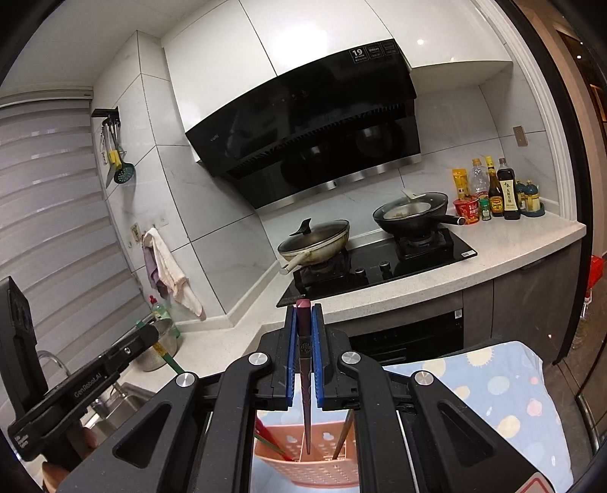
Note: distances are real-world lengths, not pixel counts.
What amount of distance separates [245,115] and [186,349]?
91.8 centimetres

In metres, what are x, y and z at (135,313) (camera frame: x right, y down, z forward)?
(-0.795, 0.272, 0.868)

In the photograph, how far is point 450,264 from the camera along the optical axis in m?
0.66

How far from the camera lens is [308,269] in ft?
3.42

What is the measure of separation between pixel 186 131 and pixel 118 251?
0.64 metres

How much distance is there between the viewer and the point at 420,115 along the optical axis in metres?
0.91

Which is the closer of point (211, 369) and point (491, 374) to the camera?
point (491, 374)

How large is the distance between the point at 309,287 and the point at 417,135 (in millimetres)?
812

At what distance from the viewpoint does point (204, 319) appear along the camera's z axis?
2.855 feet

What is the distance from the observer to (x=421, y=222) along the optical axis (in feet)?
2.47

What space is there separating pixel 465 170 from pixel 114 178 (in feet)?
5.20

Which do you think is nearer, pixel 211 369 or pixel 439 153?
pixel 211 369

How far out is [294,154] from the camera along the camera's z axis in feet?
3.19

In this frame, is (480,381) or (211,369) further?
(211,369)

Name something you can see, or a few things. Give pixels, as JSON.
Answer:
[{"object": "dark maroon chopstick", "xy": [306, 402]}, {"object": "blue spotted cloth", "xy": [505, 391]}]

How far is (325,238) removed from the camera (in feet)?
2.93

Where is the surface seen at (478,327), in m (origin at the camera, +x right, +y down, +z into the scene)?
(0.598, 0.248, 0.618)

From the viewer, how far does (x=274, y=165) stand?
1011mm
